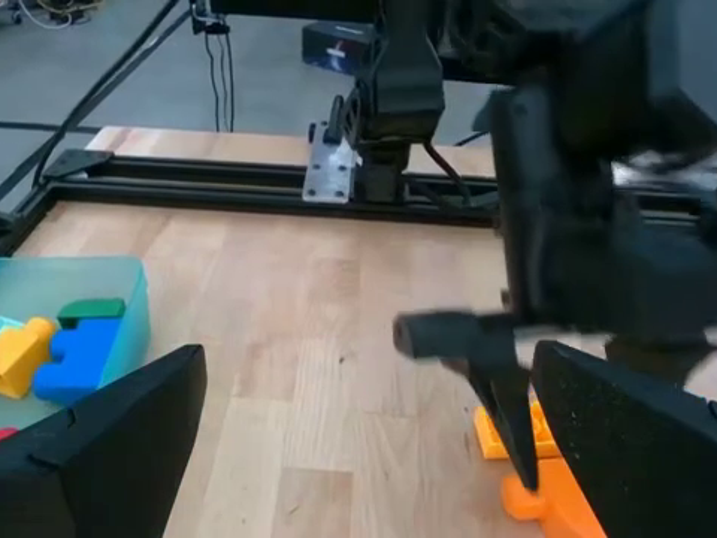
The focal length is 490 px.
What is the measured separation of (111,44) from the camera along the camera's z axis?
314.1 cm

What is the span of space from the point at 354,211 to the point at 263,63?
2858 millimetres

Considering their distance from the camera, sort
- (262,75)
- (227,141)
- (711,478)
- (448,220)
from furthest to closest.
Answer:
1. (262,75)
2. (227,141)
3. (448,220)
4. (711,478)

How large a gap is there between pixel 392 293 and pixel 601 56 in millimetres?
286

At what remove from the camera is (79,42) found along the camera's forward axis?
3140 millimetres

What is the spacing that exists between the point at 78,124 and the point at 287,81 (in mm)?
1179

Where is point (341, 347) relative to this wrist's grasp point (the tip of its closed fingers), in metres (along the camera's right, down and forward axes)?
(-0.016, 0.044, 0.289)

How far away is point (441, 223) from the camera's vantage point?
528 millimetres

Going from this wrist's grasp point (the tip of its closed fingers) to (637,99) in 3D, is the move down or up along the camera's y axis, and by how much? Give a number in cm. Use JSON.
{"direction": "up", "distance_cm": 7.9}

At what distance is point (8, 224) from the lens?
0.445 meters

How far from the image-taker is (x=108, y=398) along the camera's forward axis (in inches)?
2.95

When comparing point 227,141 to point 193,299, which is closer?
point 193,299

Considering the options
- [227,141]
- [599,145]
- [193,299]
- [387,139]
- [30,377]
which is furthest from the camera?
[227,141]

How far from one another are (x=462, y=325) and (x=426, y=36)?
0.298 m

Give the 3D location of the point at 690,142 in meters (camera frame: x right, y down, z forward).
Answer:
(0.111, -0.042, 0.170)

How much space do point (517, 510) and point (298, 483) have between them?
0.451ft

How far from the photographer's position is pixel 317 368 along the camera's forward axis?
0.382 meters

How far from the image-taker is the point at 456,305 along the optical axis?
0.444 metres

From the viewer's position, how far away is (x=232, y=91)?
8.885ft

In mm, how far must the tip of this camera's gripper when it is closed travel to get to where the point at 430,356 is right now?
126

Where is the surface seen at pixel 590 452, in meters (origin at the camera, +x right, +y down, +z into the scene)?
(0.042, 0.033, 0.091)

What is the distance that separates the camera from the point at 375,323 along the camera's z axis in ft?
1.381

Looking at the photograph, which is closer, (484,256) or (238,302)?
(238,302)

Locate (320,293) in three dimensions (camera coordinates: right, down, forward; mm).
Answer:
(-35, 23, 442)

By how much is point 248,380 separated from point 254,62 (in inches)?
121.12

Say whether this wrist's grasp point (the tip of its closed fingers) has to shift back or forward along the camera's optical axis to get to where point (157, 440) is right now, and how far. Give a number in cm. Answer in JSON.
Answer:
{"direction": "back", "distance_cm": 3.0}

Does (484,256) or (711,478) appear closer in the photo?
(711,478)
